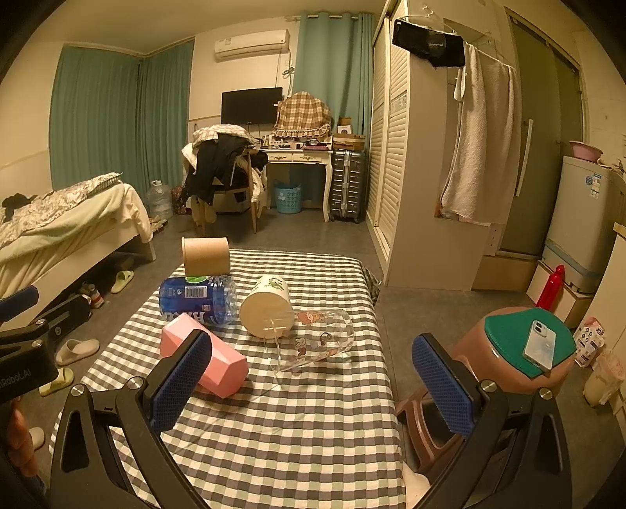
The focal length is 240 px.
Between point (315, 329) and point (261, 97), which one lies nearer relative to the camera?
point (315, 329)

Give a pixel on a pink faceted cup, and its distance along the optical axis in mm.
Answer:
[219,364], 208 mm

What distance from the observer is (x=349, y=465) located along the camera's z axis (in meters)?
0.157

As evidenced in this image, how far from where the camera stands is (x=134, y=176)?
264.0 cm

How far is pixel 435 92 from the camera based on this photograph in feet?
2.745

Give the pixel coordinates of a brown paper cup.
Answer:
(205, 257)

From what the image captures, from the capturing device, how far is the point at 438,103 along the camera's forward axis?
2.831 feet

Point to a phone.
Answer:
(540,345)

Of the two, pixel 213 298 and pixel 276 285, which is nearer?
pixel 213 298

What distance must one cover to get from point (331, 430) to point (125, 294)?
1.492 m

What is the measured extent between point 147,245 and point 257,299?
5.321 feet

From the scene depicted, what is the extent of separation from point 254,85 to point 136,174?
2136mm

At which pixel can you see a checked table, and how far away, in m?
(313, 423), 0.200 m

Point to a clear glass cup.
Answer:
[313,339]

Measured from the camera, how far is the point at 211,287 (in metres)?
0.302

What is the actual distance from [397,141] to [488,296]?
116.8cm

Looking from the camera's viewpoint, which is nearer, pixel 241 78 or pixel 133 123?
pixel 241 78

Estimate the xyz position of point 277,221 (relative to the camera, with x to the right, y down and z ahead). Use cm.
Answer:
(-33.5, -40.2, 230.6)

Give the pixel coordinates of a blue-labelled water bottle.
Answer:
[198,300]

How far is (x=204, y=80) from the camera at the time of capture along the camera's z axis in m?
2.157

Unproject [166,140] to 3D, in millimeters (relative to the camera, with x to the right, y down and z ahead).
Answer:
(-2018, -1697, 2577)

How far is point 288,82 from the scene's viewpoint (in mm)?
2128

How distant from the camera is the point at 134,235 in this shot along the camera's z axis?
1.278 metres
